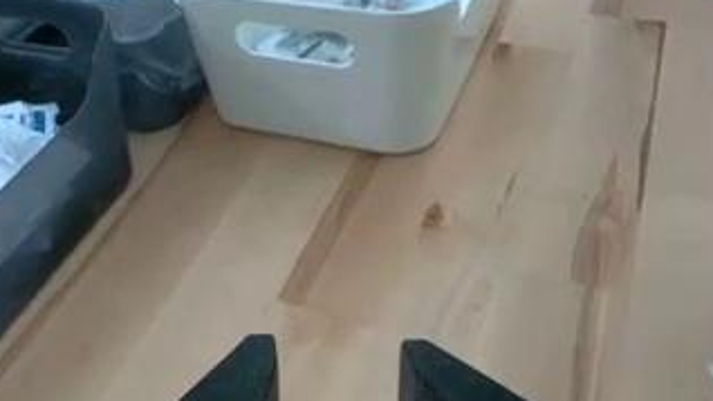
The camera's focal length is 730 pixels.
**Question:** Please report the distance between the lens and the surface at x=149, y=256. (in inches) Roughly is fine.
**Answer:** 13 in.

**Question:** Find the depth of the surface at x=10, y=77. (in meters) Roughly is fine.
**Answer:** 0.38 m.

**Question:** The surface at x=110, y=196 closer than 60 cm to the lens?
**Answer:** Yes.

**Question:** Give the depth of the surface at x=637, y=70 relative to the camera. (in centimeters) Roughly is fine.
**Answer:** 41 cm.

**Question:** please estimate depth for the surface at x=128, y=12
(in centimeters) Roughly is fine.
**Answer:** 38 cm.

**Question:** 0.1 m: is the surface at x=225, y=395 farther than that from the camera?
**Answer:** No.

